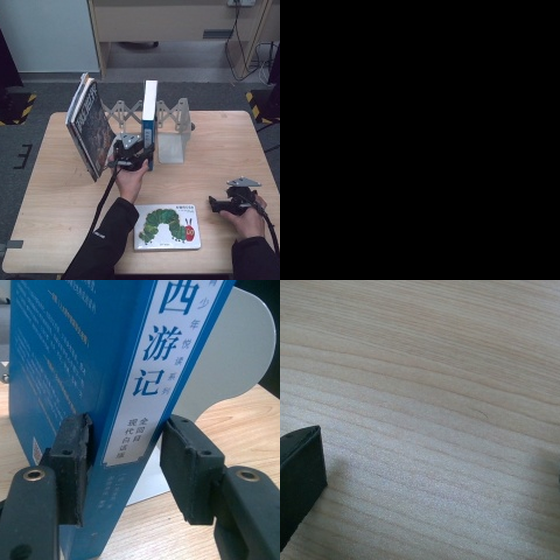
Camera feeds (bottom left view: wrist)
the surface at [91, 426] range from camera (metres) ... 0.09
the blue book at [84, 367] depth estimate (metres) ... 0.09
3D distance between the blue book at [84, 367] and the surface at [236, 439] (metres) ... 0.30
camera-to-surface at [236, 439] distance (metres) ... 0.35
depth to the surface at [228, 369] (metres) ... 0.21
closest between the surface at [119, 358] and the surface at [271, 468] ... surface at [119, 358]
